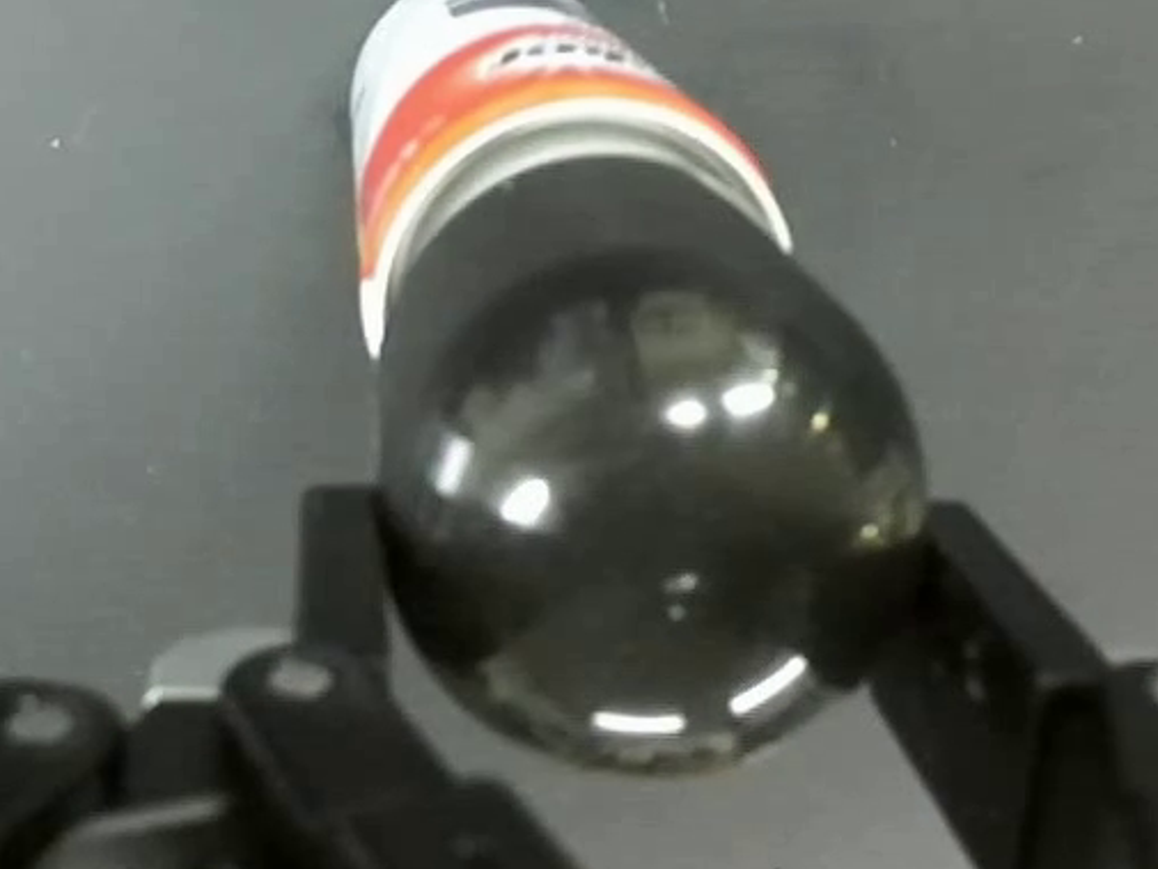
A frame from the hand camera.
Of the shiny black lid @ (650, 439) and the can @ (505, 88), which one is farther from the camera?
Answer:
can
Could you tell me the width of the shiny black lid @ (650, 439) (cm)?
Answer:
4.9
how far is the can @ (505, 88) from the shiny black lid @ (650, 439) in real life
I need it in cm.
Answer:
7.8
